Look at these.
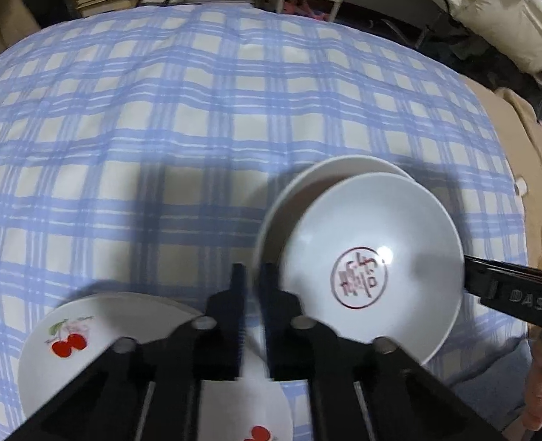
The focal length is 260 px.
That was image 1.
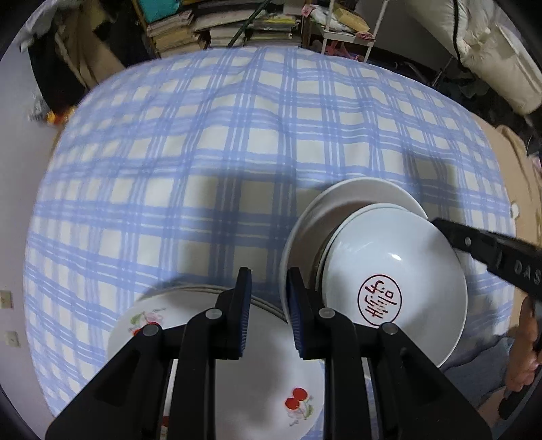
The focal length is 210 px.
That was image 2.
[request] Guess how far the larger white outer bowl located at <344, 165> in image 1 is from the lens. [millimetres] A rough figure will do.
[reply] 148 mm
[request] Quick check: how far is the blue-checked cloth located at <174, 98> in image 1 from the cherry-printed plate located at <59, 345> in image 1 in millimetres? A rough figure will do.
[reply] 213 mm
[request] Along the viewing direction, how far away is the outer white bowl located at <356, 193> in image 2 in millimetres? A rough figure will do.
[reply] 144 mm
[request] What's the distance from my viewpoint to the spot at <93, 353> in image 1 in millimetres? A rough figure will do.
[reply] 130 mm
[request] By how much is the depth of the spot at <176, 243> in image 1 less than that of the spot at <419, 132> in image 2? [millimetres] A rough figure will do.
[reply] 37 mm
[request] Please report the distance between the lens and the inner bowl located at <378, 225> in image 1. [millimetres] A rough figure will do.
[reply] 155 mm
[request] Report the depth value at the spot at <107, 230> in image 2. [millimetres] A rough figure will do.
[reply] 173 mm
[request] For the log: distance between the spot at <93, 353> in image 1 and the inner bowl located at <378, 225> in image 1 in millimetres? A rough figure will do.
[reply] 206 mm
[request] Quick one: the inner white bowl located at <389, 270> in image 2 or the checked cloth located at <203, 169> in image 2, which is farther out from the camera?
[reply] The checked cloth
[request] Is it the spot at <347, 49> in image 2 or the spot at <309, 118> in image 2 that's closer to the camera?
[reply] The spot at <309, 118> in image 2
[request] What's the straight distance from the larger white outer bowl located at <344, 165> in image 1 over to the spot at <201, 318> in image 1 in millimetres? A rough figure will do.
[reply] 115 mm
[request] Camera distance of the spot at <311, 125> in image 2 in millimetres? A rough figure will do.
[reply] 208 mm
